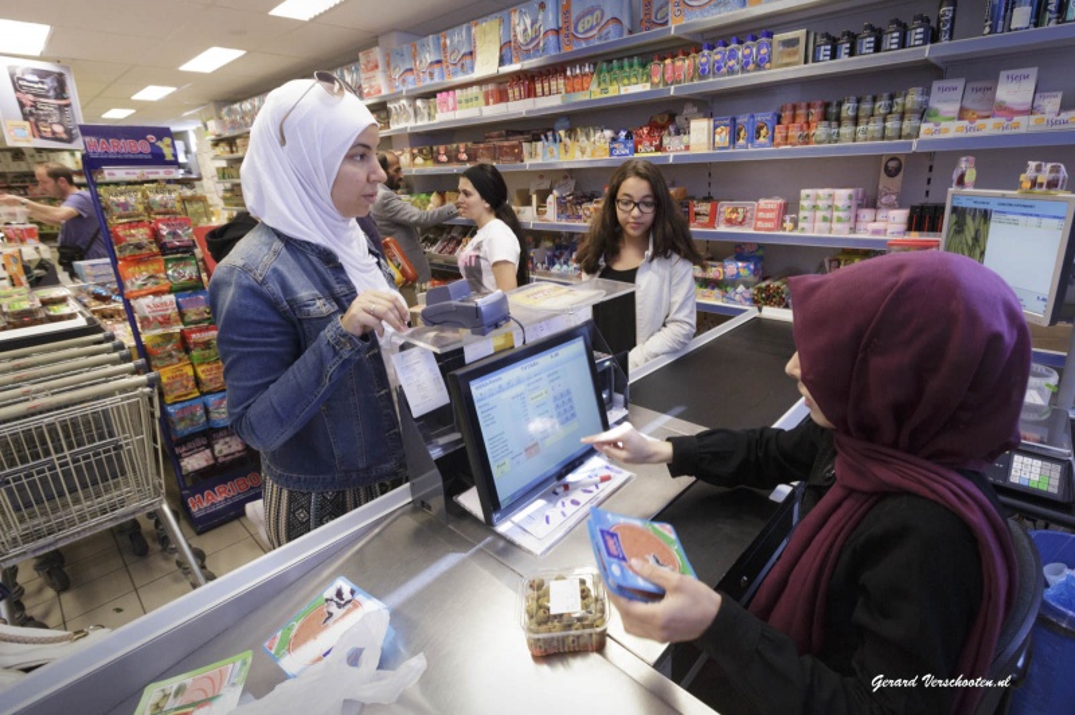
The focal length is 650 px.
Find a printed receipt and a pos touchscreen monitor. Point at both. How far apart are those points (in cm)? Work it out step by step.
Printed receipt: pixel (419, 381), depth ≈ 108.1 cm
Pos touchscreen monitor: pixel (527, 417), depth ≈ 108.7 cm
Offset in the image plane ≈ 18.9 cm
Depth offset = 108.7 - 108.1 = 0.6 cm
Total distance = √(offset in the image plane² + depth offset²) = √(18.9² + 0.6²) = 18.9 cm
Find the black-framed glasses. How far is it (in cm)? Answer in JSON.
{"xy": [324, 85], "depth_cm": 121.6}
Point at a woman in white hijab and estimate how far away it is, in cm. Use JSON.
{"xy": [311, 311], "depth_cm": 117.4}
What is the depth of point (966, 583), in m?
0.784
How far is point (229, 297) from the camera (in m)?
1.102
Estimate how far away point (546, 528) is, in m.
1.066
